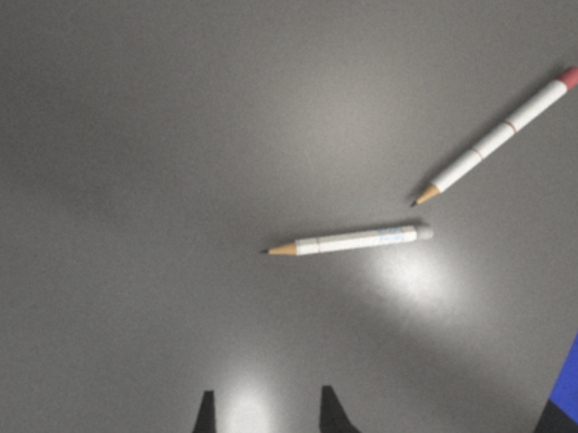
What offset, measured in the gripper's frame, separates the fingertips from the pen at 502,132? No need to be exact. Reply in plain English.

The displacement from the fingertips to the pen at 502,132 in the end-effector frame is 150mm to the right, 115mm up and 89mm forward.

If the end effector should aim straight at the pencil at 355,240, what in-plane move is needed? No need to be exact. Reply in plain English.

To point right at the pencil at 355,240, I need to shift 67mm to the right and 45mm up.

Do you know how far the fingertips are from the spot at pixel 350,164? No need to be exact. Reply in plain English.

The separation between the fingertips and the spot at pixel 350,164 measures 152mm.

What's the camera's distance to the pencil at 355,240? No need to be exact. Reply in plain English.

The range from the camera to the pencil at 355,240 is 209mm.

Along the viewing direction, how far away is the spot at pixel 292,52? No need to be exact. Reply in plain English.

The distance between the lens and the spot at pixel 292,52 is 180mm.

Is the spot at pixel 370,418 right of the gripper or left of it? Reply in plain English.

In the photo, the spot at pixel 370,418 is found to the right of the gripper.

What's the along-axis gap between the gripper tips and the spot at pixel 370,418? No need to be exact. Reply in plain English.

Along the tool axis, the spot at pixel 370,418 sits beyond the tool tip by 106mm.

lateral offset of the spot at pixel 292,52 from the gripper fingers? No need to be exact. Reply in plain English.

The lateral shift required before the jaws line up with the spot at pixel 292,52 is 21mm to the right.

